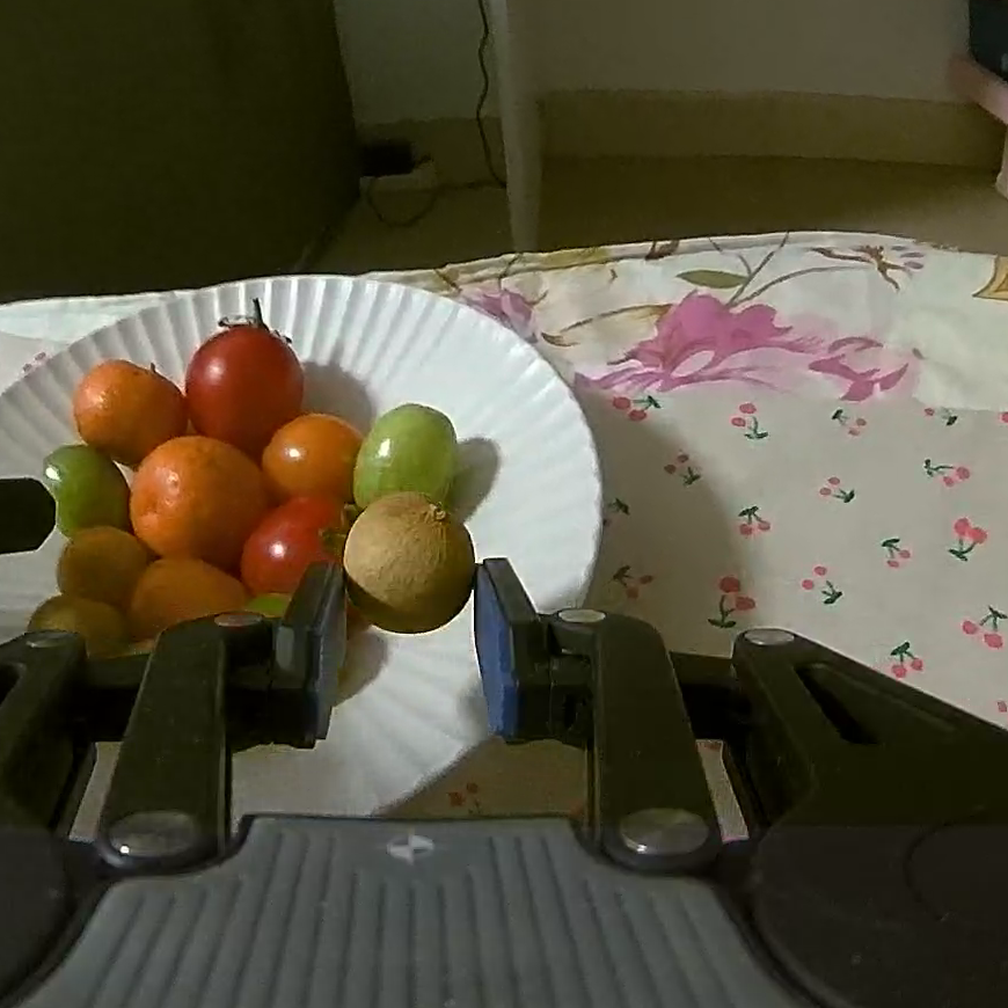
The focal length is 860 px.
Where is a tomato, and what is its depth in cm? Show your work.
Location: (300, 532)
Endpoints: (243, 581), (342, 507)
Size in pixels = sqrt((342 - 243)^2 + (581 - 507)^2) = 124 px
Actual size: about 3.3 cm
Depth = focal length * actual size / size in pixels = 860 * 3.3 / 124 = 22.9 cm
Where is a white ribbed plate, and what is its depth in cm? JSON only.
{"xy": [378, 343], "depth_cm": 28.8}
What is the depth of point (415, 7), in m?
1.060
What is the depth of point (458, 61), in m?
1.100
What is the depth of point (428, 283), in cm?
37.0
